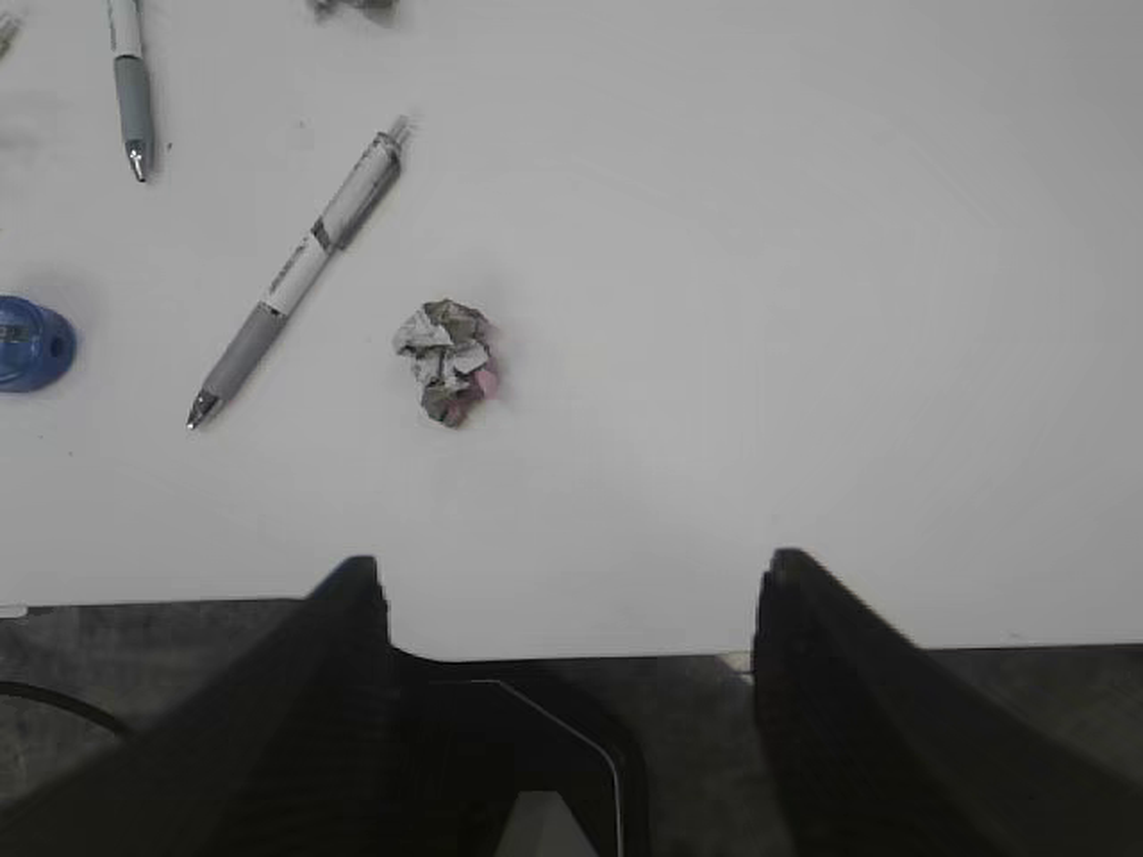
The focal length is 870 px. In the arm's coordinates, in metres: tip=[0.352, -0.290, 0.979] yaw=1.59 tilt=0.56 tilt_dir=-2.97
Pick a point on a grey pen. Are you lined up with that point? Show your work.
Grey pen: pixel (331, 232)
Where the gripper would land: (608, 533)
Gap right in the image ≈ -0.108 m
Gap up in the image ≈ 0.118 m
Image right, in the arm's axes = (cos(yaw), sin(yaw)) = (cos(1.59), sin(1.59)) = (-0.019, 1.000)
Image up, in the arm's axes = (-sin(yaw), cos(yaw)) = (-1.000, -0.019)
Move = gap right × image right + gap up × image up = -0.108 × (-0.019, 1.000) + 0.118 × (-1.000, -0.019) = (-0.116, -0.110) m
Goal = tip + move = (0.352, -0.290) + (-0.116, -0.110) = (0.236, -0.400) m
Distance to move = √((-0.116)² + (-0.110)²) = 0.160 m
Lined up (within 0.02 m)? 0.160 ≥ 0.02, so no
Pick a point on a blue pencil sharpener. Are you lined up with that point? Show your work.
Blue pencil sharpener: pixel (38, 338)
Where the gripper would land: (608, 533)
Gap right in the image ≈ -0.219 m
Gap up in the image ≈ 0.077 m
Image right, in the arm's axes = (cos(yaw), sin(yaw)) = (cos(1.59), sin(1.59)) = (-0.019, 1.000)
Image up, in the arm's axes = (-sin(yaw), cos(yaw)) = (-1.000, -0.019)
Move = gap right × image right + gap up × image up = -0.219 × (-0.019, 1.000) + 0.077 × (-1.000, -0.019) = (-0.073, -0.220) m
Goal = tip + move = (0.352, -0.290) + (-0.073, -0.220) = (0.279, -0.510) m
Distance to move = √((-0.073)² + (-0.220)²) = 0.232 m
Lined up (within 0.02 m)? 0.232 ≥ 0.02, so no
